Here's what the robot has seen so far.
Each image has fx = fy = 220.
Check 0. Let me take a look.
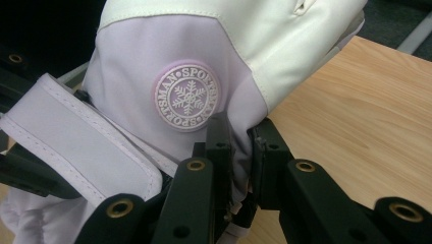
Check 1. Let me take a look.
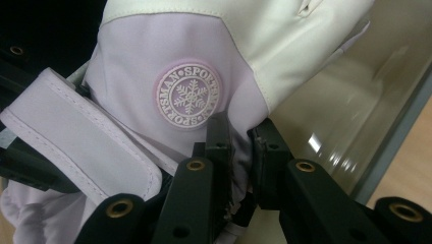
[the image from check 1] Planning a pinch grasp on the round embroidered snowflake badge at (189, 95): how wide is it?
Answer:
1.0 inches wide.
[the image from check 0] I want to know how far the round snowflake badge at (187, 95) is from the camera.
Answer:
I'd estimate 3.6 inches.
